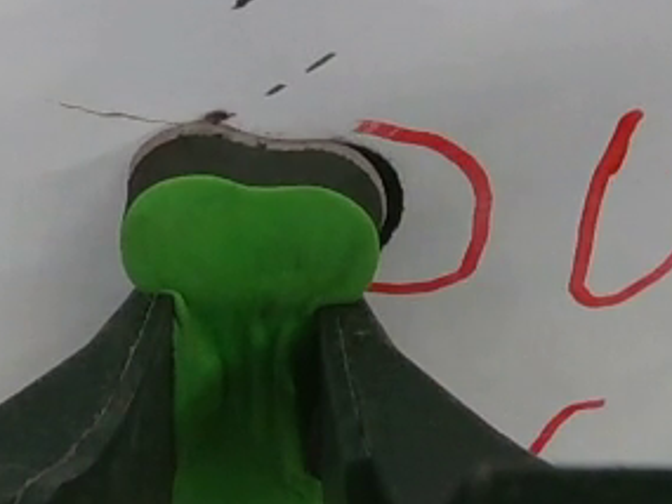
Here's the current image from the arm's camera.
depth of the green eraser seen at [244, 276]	13.5 cm.
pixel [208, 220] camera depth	13.2 cm.
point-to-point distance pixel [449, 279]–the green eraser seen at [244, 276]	4.1 cm.
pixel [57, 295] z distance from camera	16.0 cm.
